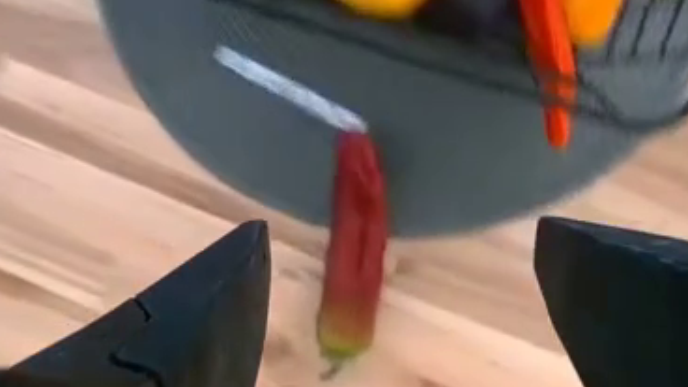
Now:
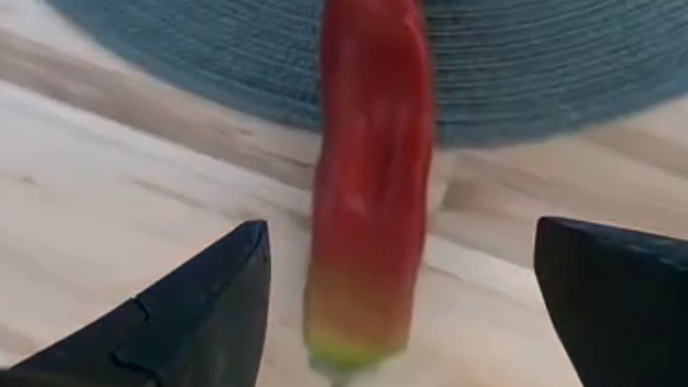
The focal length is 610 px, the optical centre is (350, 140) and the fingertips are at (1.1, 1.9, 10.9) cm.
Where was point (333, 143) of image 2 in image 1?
[336, 233]
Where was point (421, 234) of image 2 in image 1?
[380, 284]
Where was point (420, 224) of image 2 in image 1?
[379, 279]
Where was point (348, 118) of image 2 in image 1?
[345, 224]
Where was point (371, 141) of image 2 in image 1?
[356, 234]
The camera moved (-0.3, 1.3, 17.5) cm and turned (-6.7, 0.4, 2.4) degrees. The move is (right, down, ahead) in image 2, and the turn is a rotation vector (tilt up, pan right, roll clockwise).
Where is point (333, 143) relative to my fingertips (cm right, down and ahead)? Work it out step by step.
Match in image 1: (336, 233)
Lens distortion: small, but there's too little parallax to triangulate reliably
Depth ≈ 17.3 cm
Right of the camera = (x − centre x) × depth / focal length = (333 − 350) × 17.3 / 610 = -0.5 cm
Down from the camera = (y − centre y) × depth / focal length = (143 − 140) × 17.3 / 610 = 0.1 cm
From the fingertips = (right, down, depth) − fingertips = (-0.5, 0.1, 17.3) − (1.1, 1.9, 10.9) = (-1.6, -1.8, 6.4) cm
Is that point where the fingertips would close? no
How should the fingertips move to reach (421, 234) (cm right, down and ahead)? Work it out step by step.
Match in image 1: (380, 284)
Lens distortion: small
Corrected for the turn = (380, 284) rotated by (6.7, -0.4, -2.4) degrees = (380, 209)
Disparity in x = 380 − 421 = -41 px
Pixels from centre = 380 − 350 = 30 px
Depth = (focal length × move right − pixels from centre × move ahead) / disparity = (610 × (-0.3) − 30 × 17.5) / (-41) = (-183 − 525) / (-41) = -708 / (-41) = 17.3 cm
Right of the camera = (x − centre x) × depth / focal length = (421 − 350) × 17.3 / 610 = 2.0 cm
Down from the camera = (y − centre y) × depth / focal length = (234 − 140) × 17.3 / 610 = 2.7 cm
From the fingertips = (right, down, depth) − fingertips = (2.0, 2.7, 17.3) − (1.1, 1.9, 10.9) = (0.9, 0.8, 6.4) cm
Is that point where the fingertips would close? no
